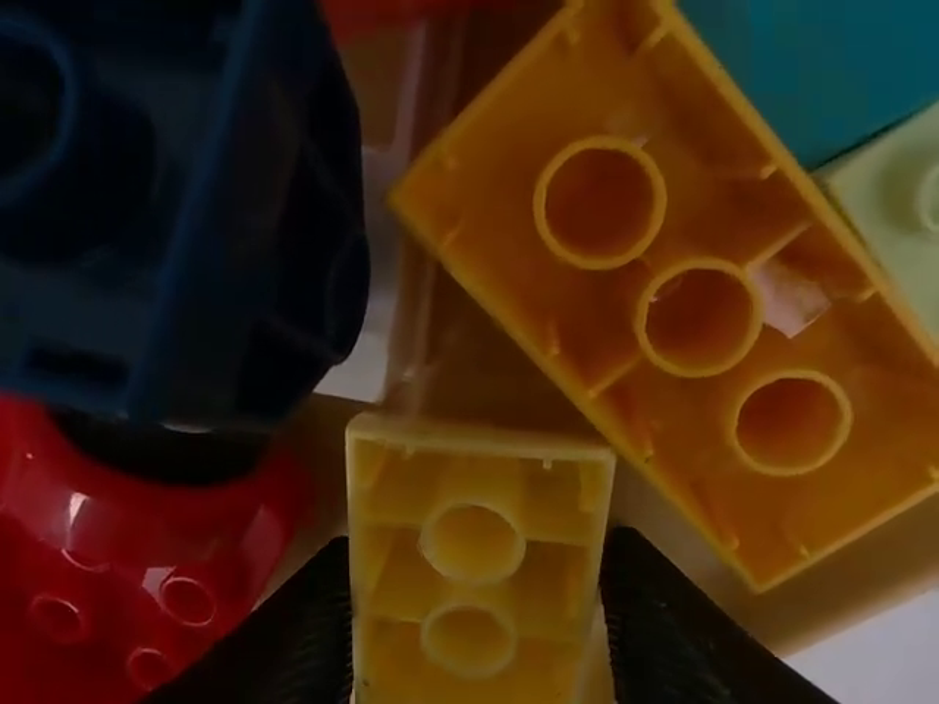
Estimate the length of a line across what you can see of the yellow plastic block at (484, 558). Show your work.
Physical size: about 3.3 cm
Edges: (351, 558), (600, 558)
Apparent size = 600 - 351 = 249 px
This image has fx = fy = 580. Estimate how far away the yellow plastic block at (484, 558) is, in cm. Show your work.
Depth = focal length * physical size / apparent size = 580 * 3.3 / 249 = 7.7 cm
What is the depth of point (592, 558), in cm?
7.6
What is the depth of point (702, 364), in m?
0.063
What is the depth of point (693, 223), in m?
0.064
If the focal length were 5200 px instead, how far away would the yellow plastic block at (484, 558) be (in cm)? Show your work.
Depth = focal length * physical size / apparent size = 5200 * 3.3 / 249 = 68.9 cm
